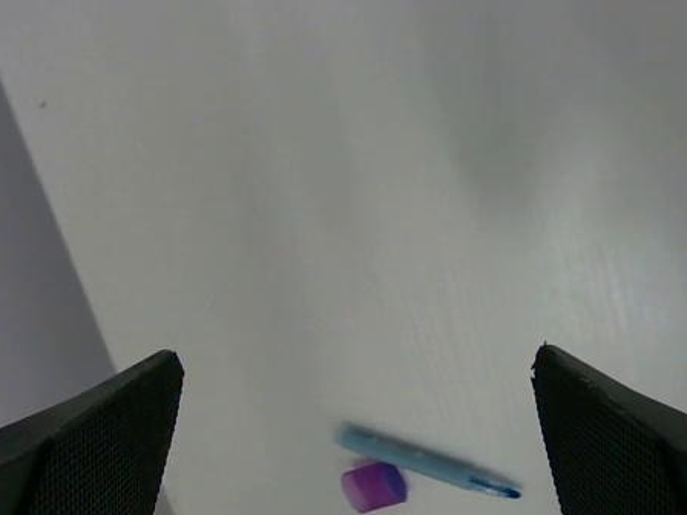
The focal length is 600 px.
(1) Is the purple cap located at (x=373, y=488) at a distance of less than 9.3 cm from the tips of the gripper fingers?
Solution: Nope
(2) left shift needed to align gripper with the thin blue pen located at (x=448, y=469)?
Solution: Nope
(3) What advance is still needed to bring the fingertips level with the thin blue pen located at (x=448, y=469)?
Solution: I'd say 45 mm.
